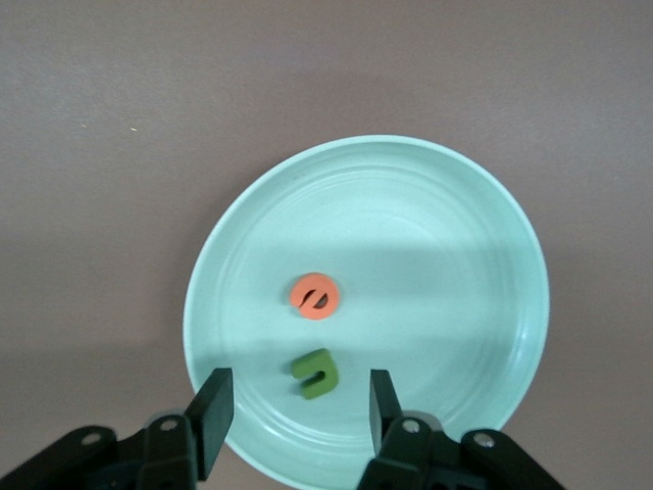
Range to the spot at (638,188)?
A) 4.9 inches
B) 9.7 inches
B)
What's the camera's distance to the spot at (310,379)?
A) 9.0 inches
B) 17.2 inches
C) 62.7 inches
D) 32.8 inches
A)
Report the depth value at the spot at (234,83).
A) 1.4 inches
B) 8.0 inches
C) 2.5 inches
D) 4.4 inches
B)
is the spot at (228,89) closer than 10 inches to the camera
A) Yes
B) No
A)
What's the camera's distance to the spot at (167,294)?
A) 3.7 inches
B) 5.6 inches
C) 8.5 inches
D) 2.5 inches
C)
